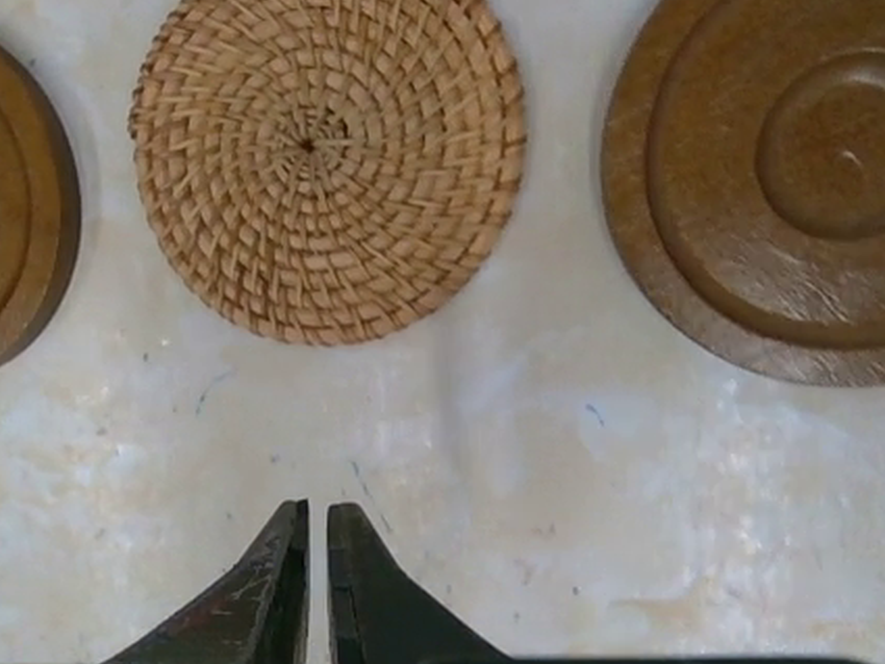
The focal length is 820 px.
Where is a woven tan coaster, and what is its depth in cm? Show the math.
Location: (327, 109)
Endpoints: (153, 224), (509, 46)
Span in pixels = √((509 - 153)² + (224 - 46)²) = 398 px
True span ≈ 10.5 cm
Distance = focal length × true span / span in pixels = 820 × 10.5 / 398 = 21.6 cm
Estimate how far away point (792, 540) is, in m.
0.207
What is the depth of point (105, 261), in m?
0.239
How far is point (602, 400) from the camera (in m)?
0.212
